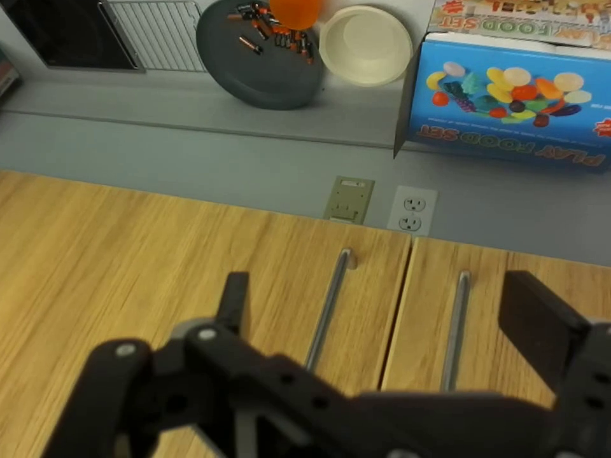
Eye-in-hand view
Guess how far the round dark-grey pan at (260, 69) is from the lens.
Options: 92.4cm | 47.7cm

92.4cm

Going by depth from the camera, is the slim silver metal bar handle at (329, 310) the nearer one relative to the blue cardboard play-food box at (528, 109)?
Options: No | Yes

Yes

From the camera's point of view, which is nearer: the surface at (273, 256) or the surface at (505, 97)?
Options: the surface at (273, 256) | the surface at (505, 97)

the surface at (273, 256)

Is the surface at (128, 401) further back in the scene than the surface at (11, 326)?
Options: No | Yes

No

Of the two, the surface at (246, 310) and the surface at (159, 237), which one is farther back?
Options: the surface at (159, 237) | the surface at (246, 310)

the surface at (159, 237)

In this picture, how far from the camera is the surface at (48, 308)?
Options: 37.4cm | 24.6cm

37.4cm

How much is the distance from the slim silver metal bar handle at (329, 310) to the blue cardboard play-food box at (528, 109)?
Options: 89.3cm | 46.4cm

46.4cm

